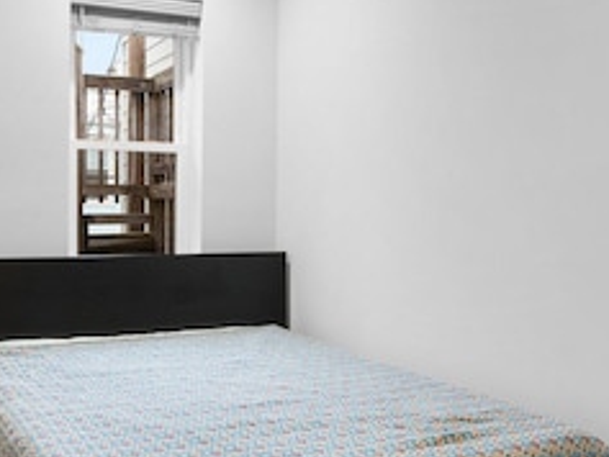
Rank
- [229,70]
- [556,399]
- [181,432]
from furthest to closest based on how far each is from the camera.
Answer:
[229,70] → [556,399] → [181,432]

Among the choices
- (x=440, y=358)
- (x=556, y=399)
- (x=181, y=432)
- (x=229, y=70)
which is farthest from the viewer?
(x=229, y=70)

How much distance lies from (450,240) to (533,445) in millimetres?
1008

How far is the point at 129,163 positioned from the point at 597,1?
243 centimetres

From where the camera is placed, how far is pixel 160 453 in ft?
6.40

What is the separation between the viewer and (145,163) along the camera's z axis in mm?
4069

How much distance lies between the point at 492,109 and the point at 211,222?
1660 mm

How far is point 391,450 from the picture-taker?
6.68 ft

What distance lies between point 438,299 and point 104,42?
217 cm

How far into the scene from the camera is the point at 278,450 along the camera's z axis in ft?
6.59

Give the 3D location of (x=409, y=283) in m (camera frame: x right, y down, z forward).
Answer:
(0.41, 0.22, 3.21)

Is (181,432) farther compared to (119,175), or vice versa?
(119,175)

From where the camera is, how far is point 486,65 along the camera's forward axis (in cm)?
282

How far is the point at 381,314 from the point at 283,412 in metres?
1.08

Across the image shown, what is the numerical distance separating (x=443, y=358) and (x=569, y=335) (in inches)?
23.8

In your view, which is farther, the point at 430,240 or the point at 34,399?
the point at 430,240

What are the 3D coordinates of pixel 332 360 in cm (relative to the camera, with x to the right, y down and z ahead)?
(10, 53, 318)

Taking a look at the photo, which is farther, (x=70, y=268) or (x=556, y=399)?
(x=70, y=268)

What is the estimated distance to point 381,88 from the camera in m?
3.35

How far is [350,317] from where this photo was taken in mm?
3587

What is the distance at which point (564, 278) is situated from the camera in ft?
8.31

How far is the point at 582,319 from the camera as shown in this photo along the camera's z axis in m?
2.48

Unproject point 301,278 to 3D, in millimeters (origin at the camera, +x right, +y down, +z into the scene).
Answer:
(-28, 249, 3970)
